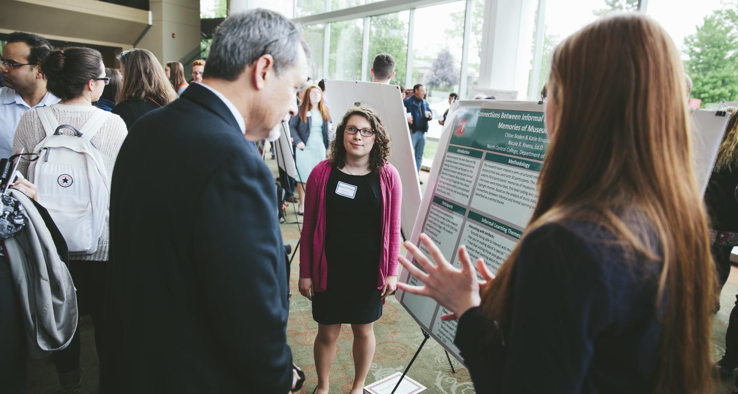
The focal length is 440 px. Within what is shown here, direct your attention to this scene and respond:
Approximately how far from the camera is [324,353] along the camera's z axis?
2.15m

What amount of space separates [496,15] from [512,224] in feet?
17.6

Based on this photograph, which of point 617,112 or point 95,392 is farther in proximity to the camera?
point 95,392

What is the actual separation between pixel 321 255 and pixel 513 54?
202 inches

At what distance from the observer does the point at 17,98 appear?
253 cm

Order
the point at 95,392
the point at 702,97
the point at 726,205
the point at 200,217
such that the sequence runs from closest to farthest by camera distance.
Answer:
the point at 200,217 < the point at 95,392 < the point at 726,205 < the point at 702,97

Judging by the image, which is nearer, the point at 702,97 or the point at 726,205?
the point at 726,205

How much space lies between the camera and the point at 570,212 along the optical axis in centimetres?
70

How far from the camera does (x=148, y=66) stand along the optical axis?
8.16 feet

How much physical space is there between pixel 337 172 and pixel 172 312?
48.5 inches

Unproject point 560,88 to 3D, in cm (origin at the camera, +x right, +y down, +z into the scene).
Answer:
(33, -19, 78)

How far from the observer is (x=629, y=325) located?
709 millimetres

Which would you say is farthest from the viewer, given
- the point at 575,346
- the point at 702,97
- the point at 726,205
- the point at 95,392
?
the point at 702,97

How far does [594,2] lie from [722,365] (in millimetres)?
4680

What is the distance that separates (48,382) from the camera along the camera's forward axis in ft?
7.41

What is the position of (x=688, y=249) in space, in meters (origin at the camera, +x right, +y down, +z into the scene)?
(0.52, 0.08, 0.72)

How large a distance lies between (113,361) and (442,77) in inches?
313

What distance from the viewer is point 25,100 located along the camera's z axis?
2.61 m

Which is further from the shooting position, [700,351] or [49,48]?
[49,48]

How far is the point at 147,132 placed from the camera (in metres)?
0.94

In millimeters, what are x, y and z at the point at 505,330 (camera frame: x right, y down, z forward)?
(257, 252, 839)

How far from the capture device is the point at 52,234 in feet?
5.72

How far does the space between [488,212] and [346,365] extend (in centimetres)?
147
